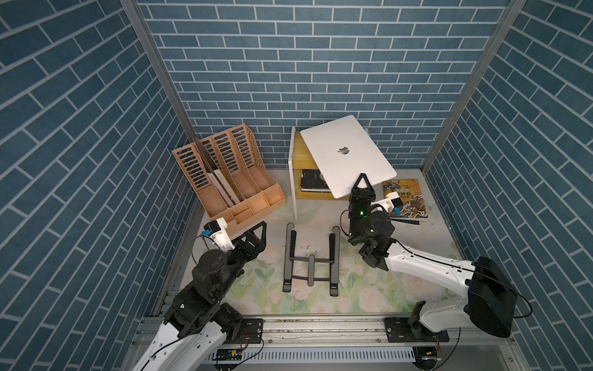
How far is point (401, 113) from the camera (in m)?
1.026
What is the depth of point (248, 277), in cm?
86.8
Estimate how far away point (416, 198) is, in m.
1.077
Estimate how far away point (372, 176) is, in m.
0.694
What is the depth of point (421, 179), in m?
1.221
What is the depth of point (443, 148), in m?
1.118
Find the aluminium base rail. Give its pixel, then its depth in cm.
(346, 335), 74.6 cm
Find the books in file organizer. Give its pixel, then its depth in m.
(229, 199), 0.938 m
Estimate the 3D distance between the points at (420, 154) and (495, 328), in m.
0.925
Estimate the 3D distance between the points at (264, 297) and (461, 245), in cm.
86.2
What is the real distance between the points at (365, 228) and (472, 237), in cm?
65.1
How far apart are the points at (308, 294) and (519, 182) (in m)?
0.781
